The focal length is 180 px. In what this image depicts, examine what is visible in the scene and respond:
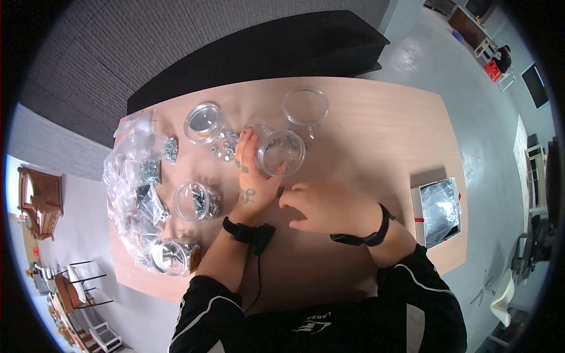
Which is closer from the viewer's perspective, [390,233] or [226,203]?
[390,233]

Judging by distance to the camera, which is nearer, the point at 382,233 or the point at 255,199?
the point at 382,233

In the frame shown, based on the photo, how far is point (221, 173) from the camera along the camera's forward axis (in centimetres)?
43.1

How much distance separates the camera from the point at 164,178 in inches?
17.30

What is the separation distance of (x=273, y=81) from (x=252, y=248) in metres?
0.45

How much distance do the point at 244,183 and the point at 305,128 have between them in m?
0.21

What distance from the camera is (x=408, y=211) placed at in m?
0.40

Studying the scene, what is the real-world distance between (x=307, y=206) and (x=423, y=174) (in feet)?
1.33

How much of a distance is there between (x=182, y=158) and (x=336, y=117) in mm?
434

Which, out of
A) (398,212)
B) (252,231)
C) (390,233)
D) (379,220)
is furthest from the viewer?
(398,212)

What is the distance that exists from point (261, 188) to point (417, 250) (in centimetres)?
34.8

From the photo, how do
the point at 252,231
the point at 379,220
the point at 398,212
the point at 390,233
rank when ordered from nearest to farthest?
the point at 379,220 < the point at 390,233 < the point at 252,231 < the point at 398,212

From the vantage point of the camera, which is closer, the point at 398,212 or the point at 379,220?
the point at 379,220

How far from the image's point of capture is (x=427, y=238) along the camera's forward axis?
0.37 m

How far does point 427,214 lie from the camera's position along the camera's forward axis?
0.38 m

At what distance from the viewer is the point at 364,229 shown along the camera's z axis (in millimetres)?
235

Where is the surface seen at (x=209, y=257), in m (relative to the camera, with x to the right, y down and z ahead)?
(-0.155, 0.155, 0.332)

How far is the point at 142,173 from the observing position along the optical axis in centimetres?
41.8

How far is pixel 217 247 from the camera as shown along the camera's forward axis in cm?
33.8

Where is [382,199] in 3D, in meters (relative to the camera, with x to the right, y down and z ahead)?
(0.255, 0.044, 0.416)

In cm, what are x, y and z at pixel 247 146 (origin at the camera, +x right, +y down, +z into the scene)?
(-6.1, -6.2, 30.1)

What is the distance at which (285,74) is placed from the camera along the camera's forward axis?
0.96 metres

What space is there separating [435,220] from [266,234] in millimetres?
471
